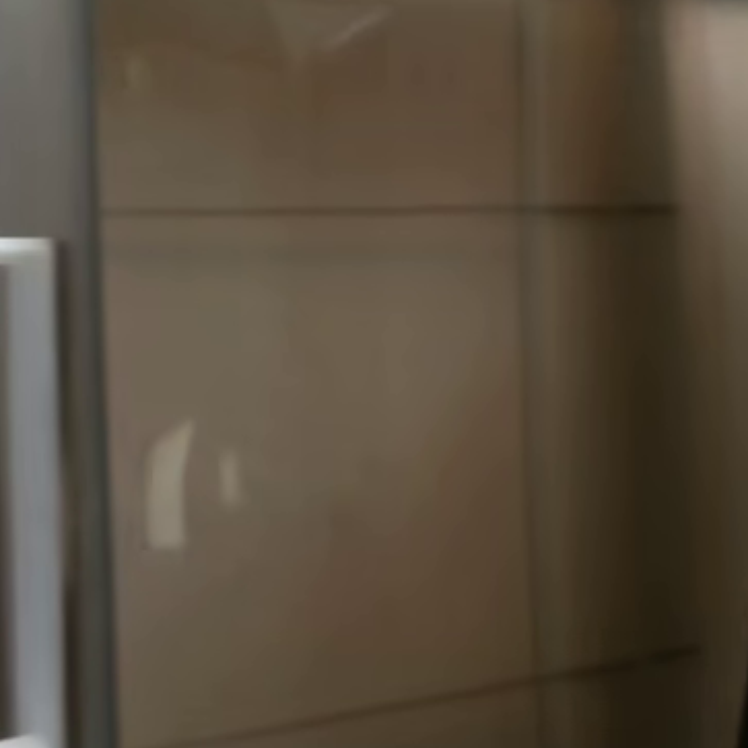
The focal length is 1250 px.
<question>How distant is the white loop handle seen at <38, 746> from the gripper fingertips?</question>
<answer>~13.4 cm</answer>
